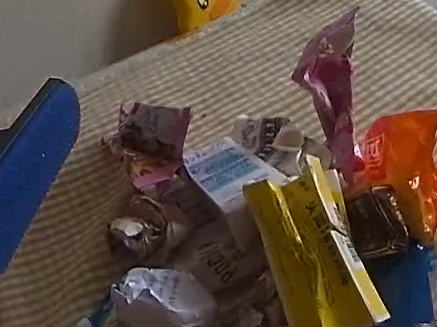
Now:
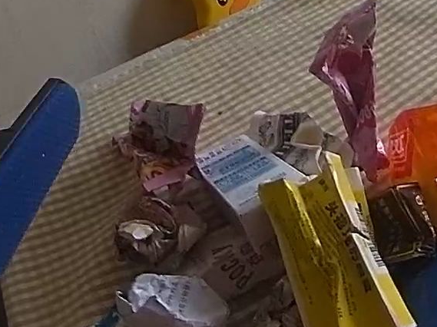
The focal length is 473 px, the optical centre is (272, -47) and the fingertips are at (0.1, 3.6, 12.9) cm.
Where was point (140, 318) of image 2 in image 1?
[133, 309]
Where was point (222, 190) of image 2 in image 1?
[208, 189]
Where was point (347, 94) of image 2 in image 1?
[326, 101]
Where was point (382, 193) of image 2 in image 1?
[359, 194]
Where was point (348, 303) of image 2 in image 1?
[327, 296]
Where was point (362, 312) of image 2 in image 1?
[339, 304]
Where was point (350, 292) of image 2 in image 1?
[328, 285]
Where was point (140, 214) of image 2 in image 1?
[131, 212]
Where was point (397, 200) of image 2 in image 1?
[372, 201]
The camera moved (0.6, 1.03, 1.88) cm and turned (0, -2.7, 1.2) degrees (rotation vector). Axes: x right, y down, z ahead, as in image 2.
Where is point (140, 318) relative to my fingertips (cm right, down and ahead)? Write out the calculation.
Same point in image 1: (133, 309)
Lens distortion: significant, but it mostly cancels in the depth
With the camera's turn undone = (133, 309) rotated by (0, 2.7, -1.2) degrees = (164, 307)
Parallax in x = 164 − 140 = 24 px
Pixels from centre = 164 − 272 = -108 px
Depth = (focal length × move right − pixels from centre × move ahead) / parallax = (473 × 0.6 − (-108) × 1.88) / 24 = (283.8 − (-203.04)) / 24 = 486.84 / 24 = 20.3 cm
Right of the camera ≈ -7.5 cm
Down from the camera ≈ 20.9 cm
Offset = (right, down, depth) − fingertips = (-7.5, 20.9, 20.3) − (0.1, 3.6, 12.9) = (-7.6, 17.3, 7.4) cm
If I closed now, would that point be between the fingertips? no
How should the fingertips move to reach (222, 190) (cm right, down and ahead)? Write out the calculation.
Same point in image 1: (208, 189)
Lens distortion: too large to triangulate
Estimated depth ≈ 28.5 cm
Right of the camera ≈ -3.3 cm
Down from the camera ≈ 15.8 cm
Offset = (right, down, depth) − fingertips = (-3.3, 15.8, 28.5) − (0.1, 3.6, 12.9) = (-3.4, 12.2, 15.6) cm
If I closed now, would that point be between the fingertips? no
